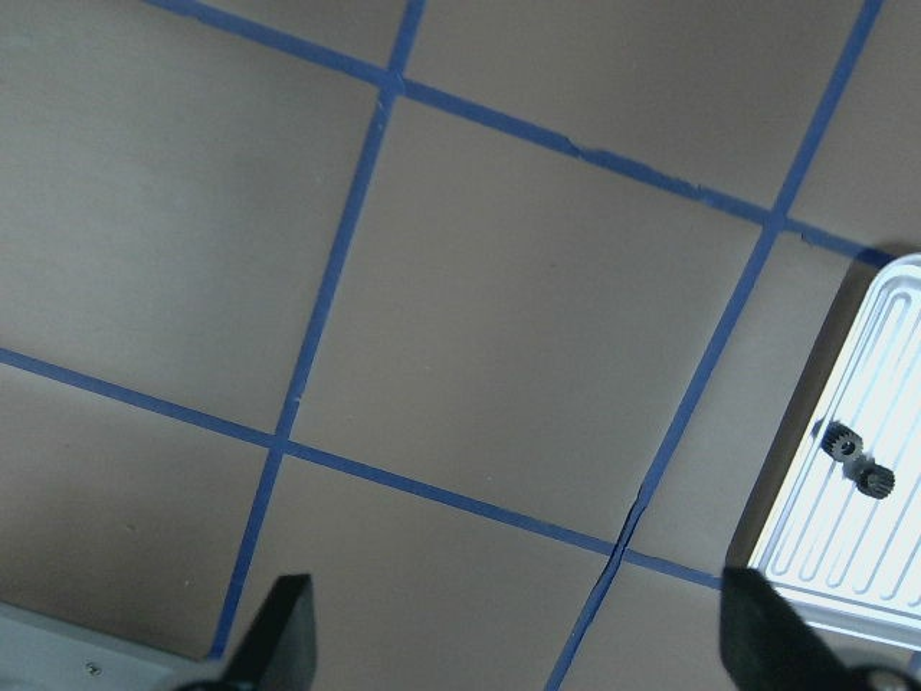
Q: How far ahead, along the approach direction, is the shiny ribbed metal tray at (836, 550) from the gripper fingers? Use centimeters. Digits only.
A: 28.2
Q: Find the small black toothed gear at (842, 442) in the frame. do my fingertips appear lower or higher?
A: lower
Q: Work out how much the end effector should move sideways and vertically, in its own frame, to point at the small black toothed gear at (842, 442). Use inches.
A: right 8.9, down 1.3
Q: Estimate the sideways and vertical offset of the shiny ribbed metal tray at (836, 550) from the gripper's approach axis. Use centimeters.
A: right 24.0, down 11.3
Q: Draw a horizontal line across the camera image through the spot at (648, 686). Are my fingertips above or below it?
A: above
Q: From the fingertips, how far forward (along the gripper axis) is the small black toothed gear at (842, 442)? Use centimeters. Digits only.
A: 26.0
